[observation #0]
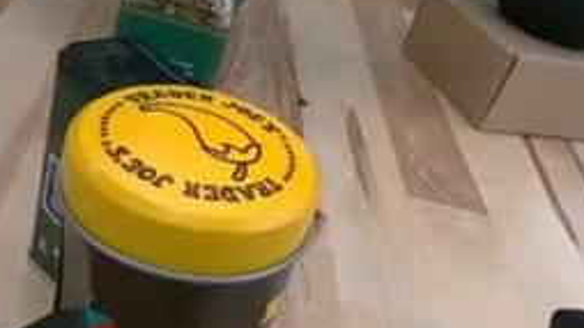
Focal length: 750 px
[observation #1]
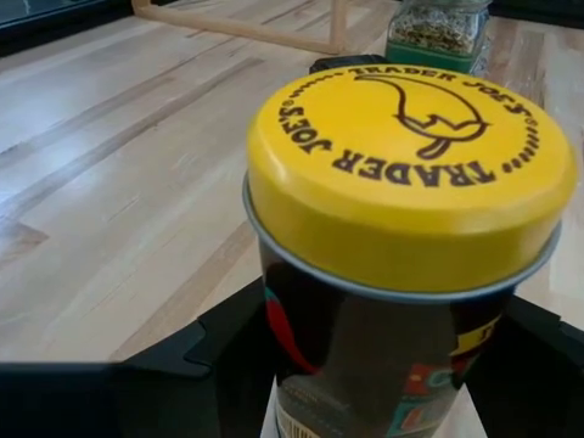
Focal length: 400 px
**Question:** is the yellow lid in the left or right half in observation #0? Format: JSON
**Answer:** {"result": "left"}

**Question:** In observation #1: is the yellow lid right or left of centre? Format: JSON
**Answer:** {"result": "right"}

